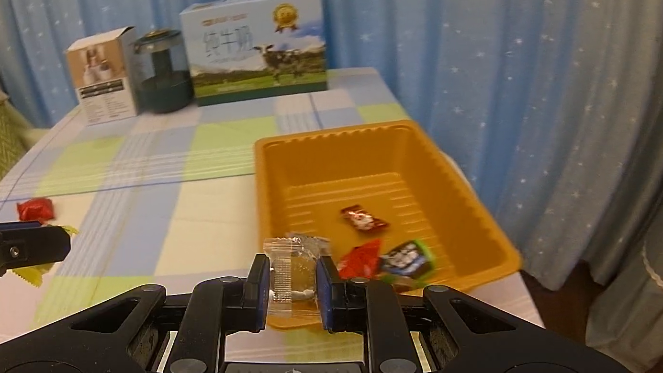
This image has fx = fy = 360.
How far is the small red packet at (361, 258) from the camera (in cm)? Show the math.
Actual size ≈ 3.5 cm
Edge pixels: (340, 259), (379, 258)
Size in the image = sqrt((379 - 340)^2 + (259 - 258)^2) = 39 px
Distance = focal length * actual size / size in the image = 360 * 3.5 / 39 = 32.3 cm
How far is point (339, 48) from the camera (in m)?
0.853
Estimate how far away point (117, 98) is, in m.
0.701
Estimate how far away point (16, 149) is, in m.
1.113
